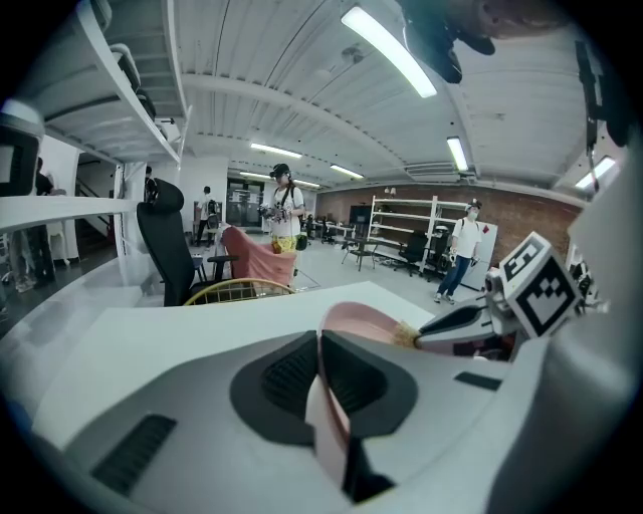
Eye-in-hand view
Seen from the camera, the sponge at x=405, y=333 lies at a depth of 0.18 m.
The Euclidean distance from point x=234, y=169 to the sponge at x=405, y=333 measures 6.07 m.
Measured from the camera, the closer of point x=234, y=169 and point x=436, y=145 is point x=436, y=145.
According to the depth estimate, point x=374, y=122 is 2.12 m from the camera.
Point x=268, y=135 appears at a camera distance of 2.81 m.
